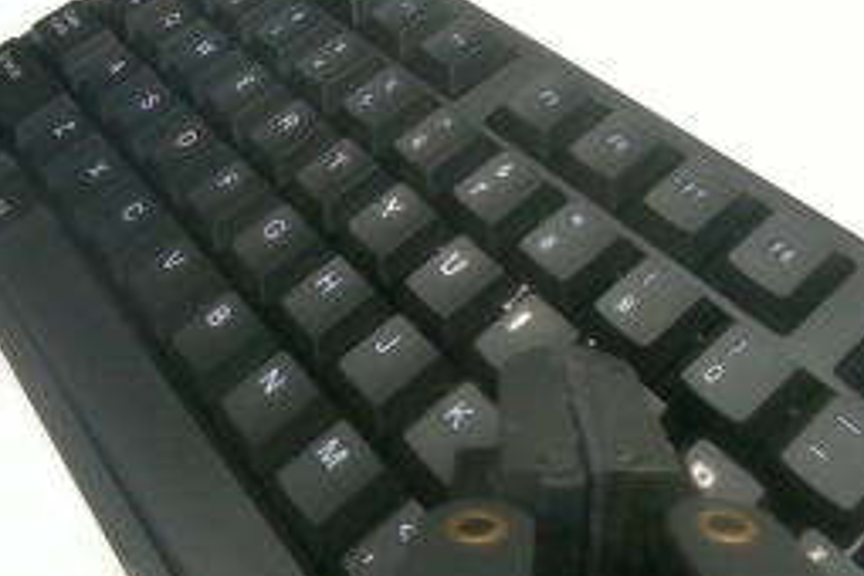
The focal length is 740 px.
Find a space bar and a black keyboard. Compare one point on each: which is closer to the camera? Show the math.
Space bar: pixel (238, 574), depth ≈ 11.2 cm
Black keyboard: pixel (286, 194), depth ≈ 15.3 cm
Comparison: 11.2 < 15.3
Closer: space bar
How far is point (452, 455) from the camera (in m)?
0.110
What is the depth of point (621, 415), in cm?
8.4
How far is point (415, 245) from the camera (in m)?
0.137
